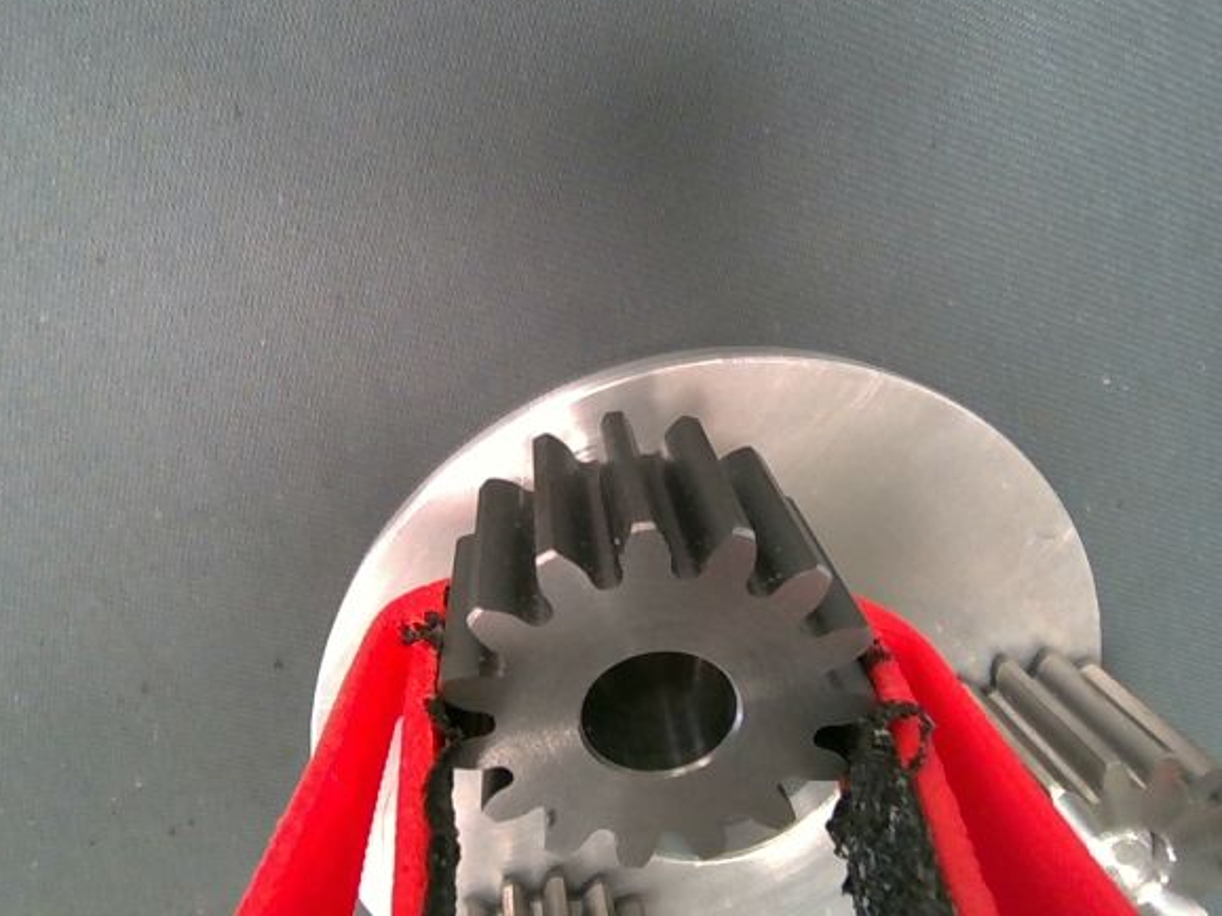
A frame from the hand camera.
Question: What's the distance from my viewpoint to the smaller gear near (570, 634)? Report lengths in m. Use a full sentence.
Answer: The smaller gear near (570, 634) appears at a camera distance of 0.076m.

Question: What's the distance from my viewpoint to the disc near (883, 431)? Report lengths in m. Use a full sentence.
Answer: The disc near (883, 431) appears at a camera distance of 0.126m.

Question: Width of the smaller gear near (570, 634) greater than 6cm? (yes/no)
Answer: No.

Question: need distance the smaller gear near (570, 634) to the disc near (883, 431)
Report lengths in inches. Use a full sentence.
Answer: The Euclidean distance from the smaller gear near (570, 634) to the disc near (883, 431) measures 2.9in.

